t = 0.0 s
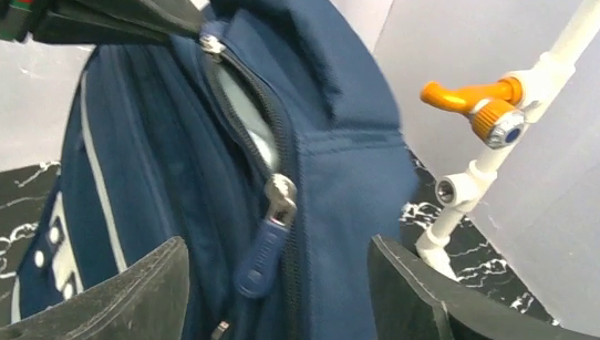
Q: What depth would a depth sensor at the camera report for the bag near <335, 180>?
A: Depth: 183 mm.
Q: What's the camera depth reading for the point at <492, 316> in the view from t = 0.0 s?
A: Depth: 82 mm.
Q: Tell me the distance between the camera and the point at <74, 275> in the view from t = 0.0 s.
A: Its depth is about 358 mm.
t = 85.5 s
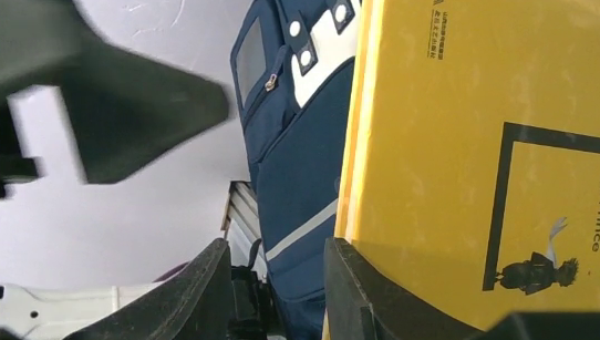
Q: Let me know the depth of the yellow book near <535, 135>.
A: The yellow book near <535, 135> sits about 178 mm away.
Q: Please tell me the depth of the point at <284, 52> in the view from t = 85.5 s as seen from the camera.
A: The depth is 480 mm.
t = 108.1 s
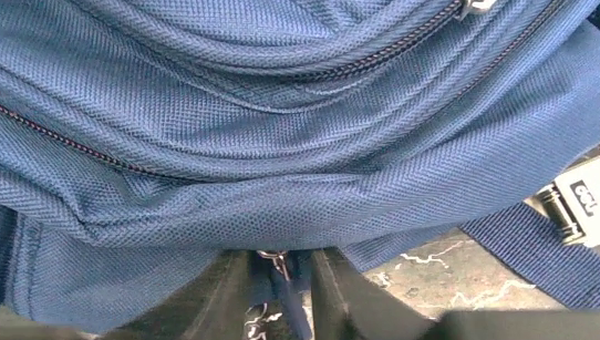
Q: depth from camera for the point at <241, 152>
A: Close to 111 mm.
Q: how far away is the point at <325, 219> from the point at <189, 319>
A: roughly 39 mm
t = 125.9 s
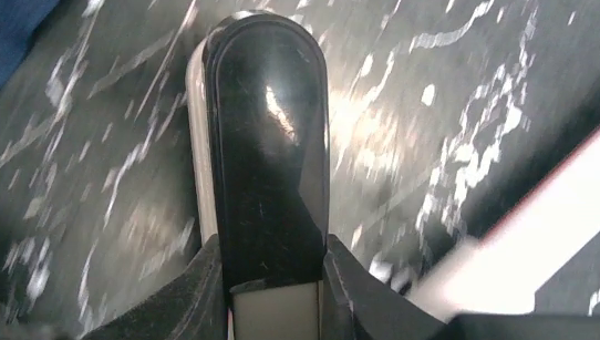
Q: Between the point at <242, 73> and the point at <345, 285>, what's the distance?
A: ~50 mm
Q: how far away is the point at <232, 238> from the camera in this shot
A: Looks like 114 mm.
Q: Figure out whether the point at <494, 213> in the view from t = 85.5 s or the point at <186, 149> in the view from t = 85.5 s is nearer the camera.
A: Should be the point at <494, 213> in the view from t = 85.5 s.
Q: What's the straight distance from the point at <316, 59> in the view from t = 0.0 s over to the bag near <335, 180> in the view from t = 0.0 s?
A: Somewhere around 51 mm.
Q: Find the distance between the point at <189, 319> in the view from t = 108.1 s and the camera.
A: Approximately 81 mm.
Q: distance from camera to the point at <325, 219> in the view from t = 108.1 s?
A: Its depth is about 108 mm.
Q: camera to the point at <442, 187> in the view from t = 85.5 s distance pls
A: The camera is 160 mm from the point at <442, 187> in the view from t = 85.5 s.
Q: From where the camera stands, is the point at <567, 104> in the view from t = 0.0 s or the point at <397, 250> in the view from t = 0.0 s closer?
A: That would be the point at <397, 250> in the view from t = 0.0 s.
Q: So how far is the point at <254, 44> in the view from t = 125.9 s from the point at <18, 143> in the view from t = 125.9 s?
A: 105 mm
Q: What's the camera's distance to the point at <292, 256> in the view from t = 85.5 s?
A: Its depth is about 449 mm.
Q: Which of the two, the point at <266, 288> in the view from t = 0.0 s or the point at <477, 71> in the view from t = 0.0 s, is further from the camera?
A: The point at <477, 71> in the view from t = 0.0 s is the more distant one.
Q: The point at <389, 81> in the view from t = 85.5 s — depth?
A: 147 mm.
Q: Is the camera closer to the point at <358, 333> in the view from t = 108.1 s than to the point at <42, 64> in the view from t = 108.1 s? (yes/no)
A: Yes
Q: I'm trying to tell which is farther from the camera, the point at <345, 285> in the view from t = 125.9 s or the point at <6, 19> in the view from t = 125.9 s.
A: The point at <6, 19> in the view from t = 125.9 s.
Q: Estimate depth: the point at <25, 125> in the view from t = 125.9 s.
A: I'd say 160 mm.
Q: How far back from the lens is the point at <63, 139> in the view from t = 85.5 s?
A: About 683 mm.
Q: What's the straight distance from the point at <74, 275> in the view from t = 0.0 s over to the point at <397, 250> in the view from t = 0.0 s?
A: 311 mm or so.
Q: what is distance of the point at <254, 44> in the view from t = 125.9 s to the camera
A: 104 mm.
